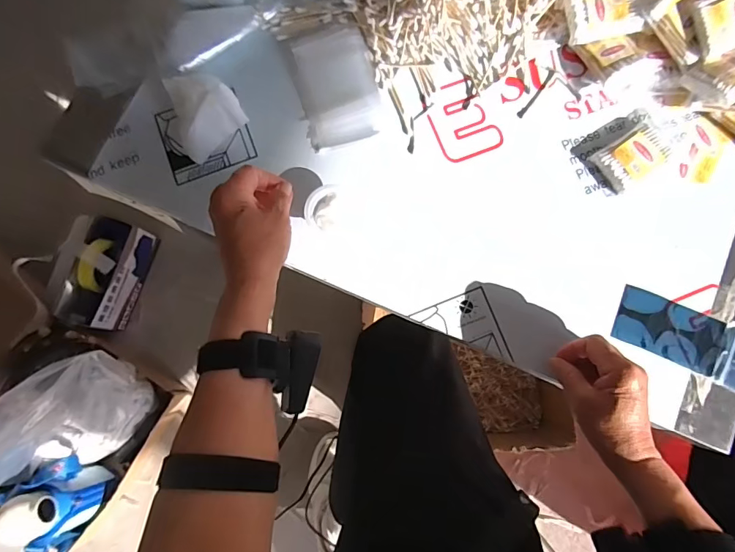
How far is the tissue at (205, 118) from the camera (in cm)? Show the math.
Opposite edges: (201, 73), (201, 164)
True size: about 9.5 cm
Size in pixels = 164 - 73 = 91 px
Focal length: about 430 px
Depth = focal length * true size / size in pixels = 430 * 9.5 / 91 = 44.9 cm
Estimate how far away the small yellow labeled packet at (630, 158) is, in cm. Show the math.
Opposite edges: (603, 177), (664, 138)
True size: about 7.9 cm
Size in pixels = sqrt((664 - 603)^2 + (177 - 138)^2) = 72 px
Depth = focal length * true size / size in pixels = 430 * 7.9 / 72 = 47.2 cm
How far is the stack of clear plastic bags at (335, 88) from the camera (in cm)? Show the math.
Opposite edges: (321, 30), (350, 143)
True size: about 13.1 cm
Size in pixels = sqrt((350 - 321)^2 + (143 - 30)^2) = 117 px
Depth = focal length * true size / size in pixels = 430 * 13.1 / 117 = 48.1 cm
